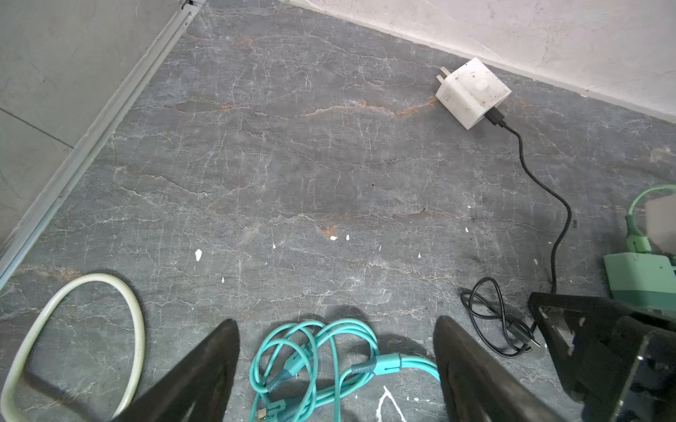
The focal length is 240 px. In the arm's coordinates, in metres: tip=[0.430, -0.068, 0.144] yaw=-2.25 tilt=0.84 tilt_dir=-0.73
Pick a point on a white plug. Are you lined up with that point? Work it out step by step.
White plug: at (473, 91)
Where the gripper would land if it went straight down: (328, 315)
Offset right in the image ≈ 0.155 m
Offset up in the image ≈ 0.210 m
Image right, in the arm's axes = (cos(yaw), sin(yaw)) = (cos(-2.25), sin(-2.25)) = (-0.628, -0.778)
Image up, in the arm's axes = (-sin(yaw), cos(yaw)) = (0.778, -0.628)
Move = offset right × image right + offset up × image up = 0.155 × (-0.628, -0.778) + 0.210 × (0.778, -0.628) = (0.066, -0.252) m
Goal = tip + move = (0.430, -0.068) + (0.066, -0.252) = (0.496, -0.320) m
Length of the move = √(0.066² + (-0.252)²) = 0.260 m
Lined up (within 0.02 m)? 0.260 ≥ 0.02, so no
